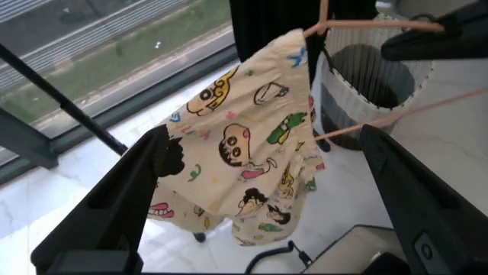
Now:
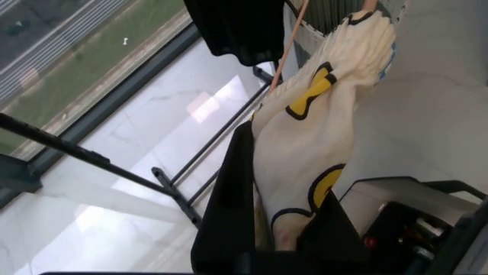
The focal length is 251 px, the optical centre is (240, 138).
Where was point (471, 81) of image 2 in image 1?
[476, 150]
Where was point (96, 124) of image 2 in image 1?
[116, 116]
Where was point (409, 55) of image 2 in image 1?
[421, 114]
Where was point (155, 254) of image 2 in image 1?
[146, 252]
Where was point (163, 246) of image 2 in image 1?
[155, 246]
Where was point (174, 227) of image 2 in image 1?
[170, 229]
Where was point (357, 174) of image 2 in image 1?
[353, 215]
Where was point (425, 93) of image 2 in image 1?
[430, 152]
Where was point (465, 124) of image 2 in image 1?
[464, 190]
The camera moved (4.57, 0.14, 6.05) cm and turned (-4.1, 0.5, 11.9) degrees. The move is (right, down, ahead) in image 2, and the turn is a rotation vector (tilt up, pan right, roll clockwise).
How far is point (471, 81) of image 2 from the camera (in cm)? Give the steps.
In image 1: (476, 150)
Lens distortion: small
With the camera's turn undone = (476, 150) rotated by (4.1, -0.5, -11.9) degrees = (469, 84)
Disparity in y = 84 - 81 = 3 px, too small to triangulate
Estimated depth: about 106.0 cm
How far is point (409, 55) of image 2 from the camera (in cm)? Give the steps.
In image 1: (421, 114)
Lens distortion: small
With the camera's turn undone = (421, 114) rotated by (4.1, -0.5, -11.9) degrees = (410, 59)
Disparity in y = 59 - 55 = 4 px, too small to triangulate
Estimated depth: about 118.3 cm
